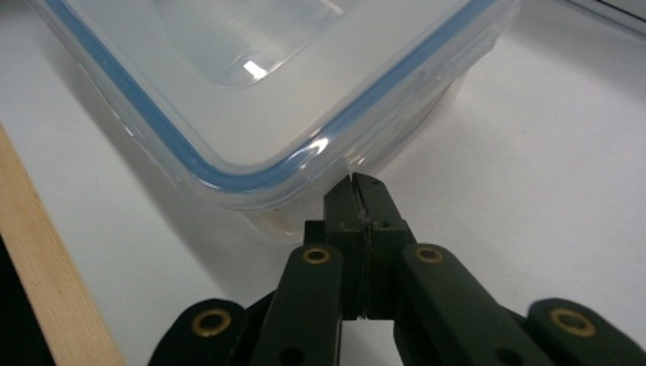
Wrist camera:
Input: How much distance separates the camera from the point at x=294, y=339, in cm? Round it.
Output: 5
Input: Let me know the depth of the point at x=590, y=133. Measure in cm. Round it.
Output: 15
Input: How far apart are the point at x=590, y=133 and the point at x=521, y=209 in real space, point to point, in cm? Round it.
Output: 5
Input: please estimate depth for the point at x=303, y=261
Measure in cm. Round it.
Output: 7
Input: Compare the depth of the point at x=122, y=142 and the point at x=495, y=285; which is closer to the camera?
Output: point at x=495, y=285
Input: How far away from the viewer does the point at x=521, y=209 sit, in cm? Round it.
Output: 14
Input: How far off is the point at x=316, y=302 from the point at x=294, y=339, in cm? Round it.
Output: 1
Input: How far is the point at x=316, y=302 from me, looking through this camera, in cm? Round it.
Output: 6
